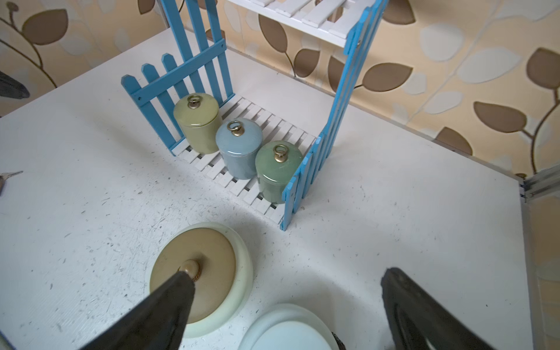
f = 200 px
The z-distance from the camera to pixel (373, 203) is four hundred thirteen millimetres.
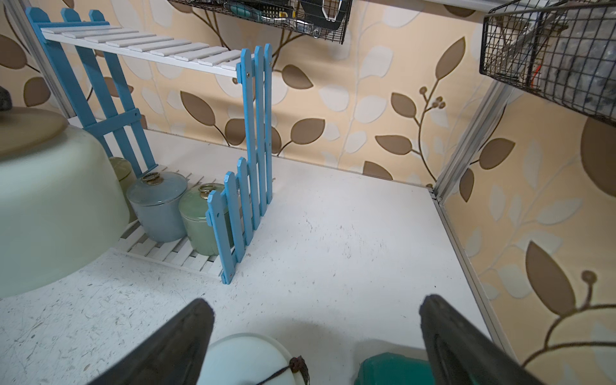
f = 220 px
The z-distance from the camera to pixel (144, 27) is five hundred twenty-seven millimetres.
